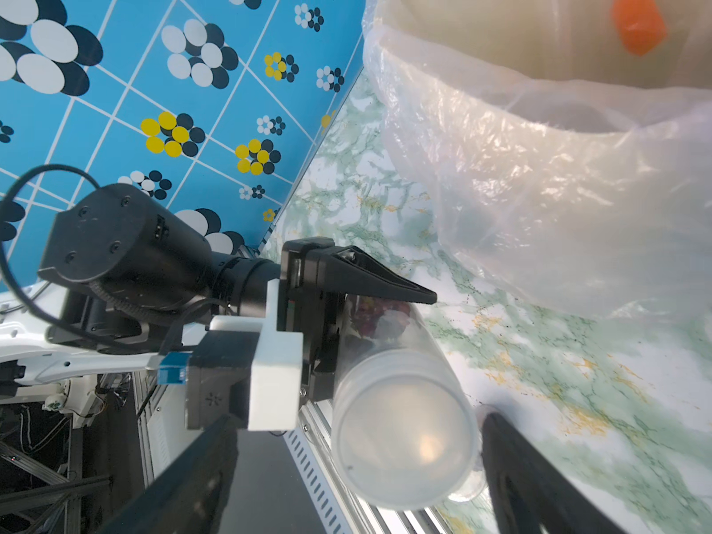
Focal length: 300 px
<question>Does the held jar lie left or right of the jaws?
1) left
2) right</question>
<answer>2)</answer>
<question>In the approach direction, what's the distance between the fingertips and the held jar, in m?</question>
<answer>0.006 m</answer>
